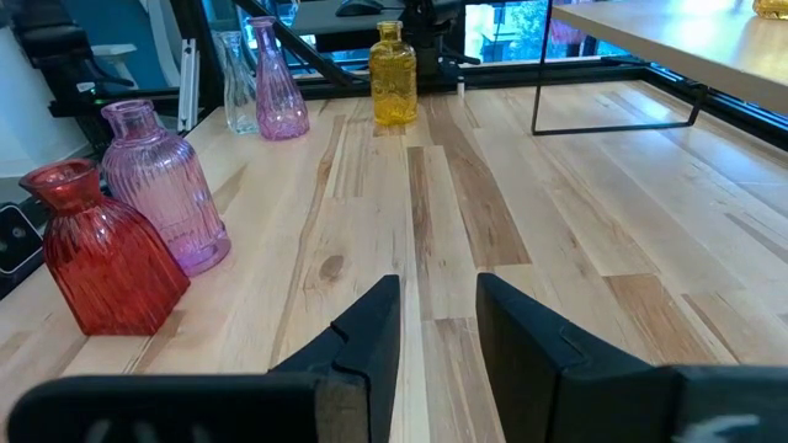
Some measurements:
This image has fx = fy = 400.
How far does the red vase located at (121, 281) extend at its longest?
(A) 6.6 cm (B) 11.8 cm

(B) 11.8 cm

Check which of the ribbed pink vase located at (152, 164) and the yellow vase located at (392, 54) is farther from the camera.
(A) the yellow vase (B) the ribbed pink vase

(A) the yellow vase

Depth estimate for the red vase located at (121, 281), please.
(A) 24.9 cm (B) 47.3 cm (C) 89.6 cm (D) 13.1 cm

(A) 24.9 cm

